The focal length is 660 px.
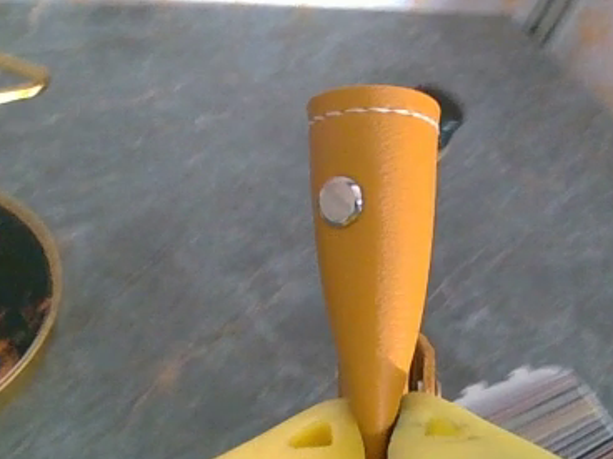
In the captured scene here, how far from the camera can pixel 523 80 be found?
687 mm

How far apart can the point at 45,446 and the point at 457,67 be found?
1.694 feet

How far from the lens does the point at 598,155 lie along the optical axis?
0.631 m

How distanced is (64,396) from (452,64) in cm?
49.7

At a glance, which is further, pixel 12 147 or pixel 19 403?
pixel 12 147

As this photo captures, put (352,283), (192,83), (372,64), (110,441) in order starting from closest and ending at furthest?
1. (352,283)
2. (110,441)
3. (192,83)
4. (372,64)

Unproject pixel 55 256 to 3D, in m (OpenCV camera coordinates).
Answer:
(-0.129, 0.014, 0.358)

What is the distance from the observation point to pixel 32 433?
318 millimetres

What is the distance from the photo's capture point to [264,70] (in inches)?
21.92

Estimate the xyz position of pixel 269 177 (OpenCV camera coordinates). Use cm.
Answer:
(-2.6, -3.8, 47.4)

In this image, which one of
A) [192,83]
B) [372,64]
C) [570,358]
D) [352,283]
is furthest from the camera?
[372,64]

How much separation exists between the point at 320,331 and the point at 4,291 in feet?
0.555

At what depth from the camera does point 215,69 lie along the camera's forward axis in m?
0.539

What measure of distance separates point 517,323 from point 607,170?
258 millimetres

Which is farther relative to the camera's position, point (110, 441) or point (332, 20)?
point (332, 20)

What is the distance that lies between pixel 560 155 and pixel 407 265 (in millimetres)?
580

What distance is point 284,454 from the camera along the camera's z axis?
0.077m

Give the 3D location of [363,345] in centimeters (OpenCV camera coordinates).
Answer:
(0.7, 1.4, 8.2)

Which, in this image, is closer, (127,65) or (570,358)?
(570,358)

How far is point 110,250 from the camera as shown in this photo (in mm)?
395

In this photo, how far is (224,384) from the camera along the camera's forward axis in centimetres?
35.9

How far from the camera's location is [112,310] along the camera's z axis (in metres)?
0.370

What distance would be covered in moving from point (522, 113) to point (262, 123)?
0.284m
